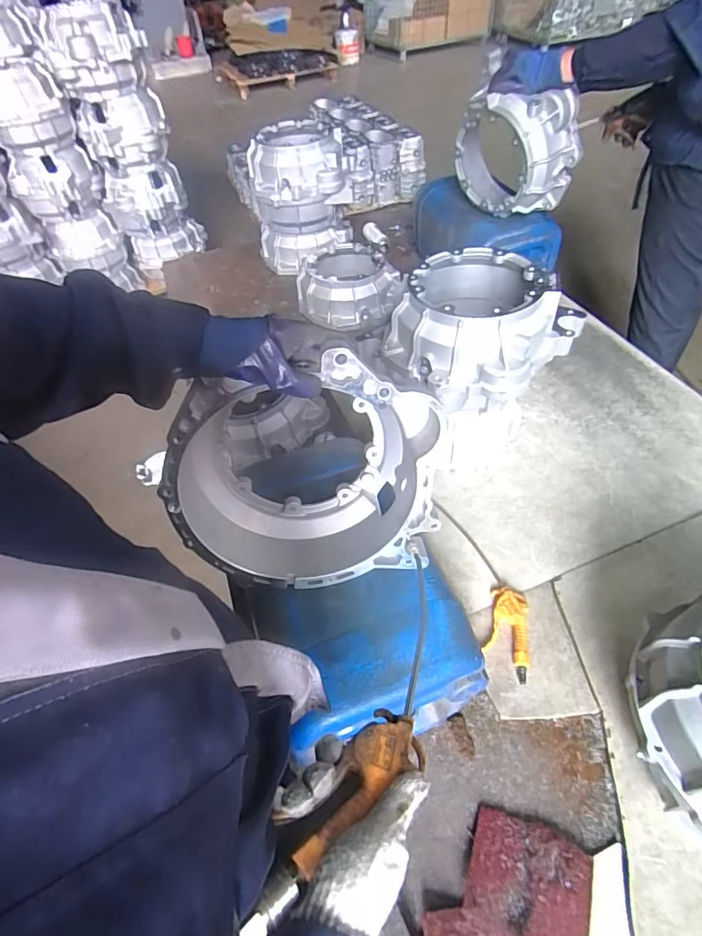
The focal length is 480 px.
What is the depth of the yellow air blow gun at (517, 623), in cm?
84.1
